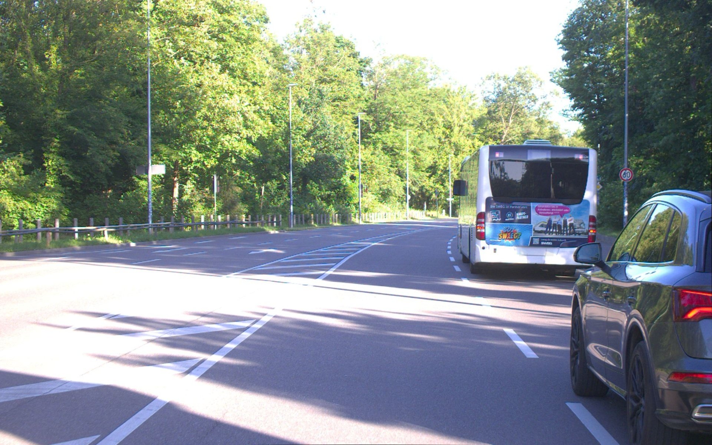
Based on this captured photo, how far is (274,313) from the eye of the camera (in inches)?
723

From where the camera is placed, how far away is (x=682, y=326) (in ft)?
22.2

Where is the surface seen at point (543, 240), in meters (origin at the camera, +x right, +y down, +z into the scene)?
(3.89, 0.46, 26.00)

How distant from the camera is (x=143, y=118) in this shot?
63453mm

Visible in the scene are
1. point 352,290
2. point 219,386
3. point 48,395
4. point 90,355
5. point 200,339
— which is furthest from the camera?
point 352,290

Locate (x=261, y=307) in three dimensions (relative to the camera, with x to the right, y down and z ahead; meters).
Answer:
(-1.39, 1.35, 19.20)

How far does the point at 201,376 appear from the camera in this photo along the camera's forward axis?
37.4 ft

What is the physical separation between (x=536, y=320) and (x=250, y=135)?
50.5 m

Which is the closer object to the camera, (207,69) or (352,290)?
(352,290)

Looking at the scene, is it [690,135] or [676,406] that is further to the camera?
[690,135]

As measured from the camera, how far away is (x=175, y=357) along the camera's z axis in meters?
12.9

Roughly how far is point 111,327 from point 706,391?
10647mm

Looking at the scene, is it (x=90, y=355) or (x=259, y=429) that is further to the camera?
(x=90, y=355)

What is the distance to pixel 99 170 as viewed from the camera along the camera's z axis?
6237cm

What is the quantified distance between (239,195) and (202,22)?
1302cm

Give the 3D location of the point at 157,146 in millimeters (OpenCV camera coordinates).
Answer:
(-9894, -3596, 64130)

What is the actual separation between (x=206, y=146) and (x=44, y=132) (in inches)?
349

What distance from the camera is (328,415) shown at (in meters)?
9.59

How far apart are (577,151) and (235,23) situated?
4612 cm

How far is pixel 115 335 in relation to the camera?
14.9 meters

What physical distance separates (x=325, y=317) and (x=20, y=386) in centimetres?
764

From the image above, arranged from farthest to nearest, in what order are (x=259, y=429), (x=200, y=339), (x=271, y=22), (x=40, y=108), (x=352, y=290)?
(x=271, y=22)
(x=40, y=108)
(x=352, y=290)
(x=200, y=339)
(x=259, y=429)

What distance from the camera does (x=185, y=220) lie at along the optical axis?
6667 centimetres
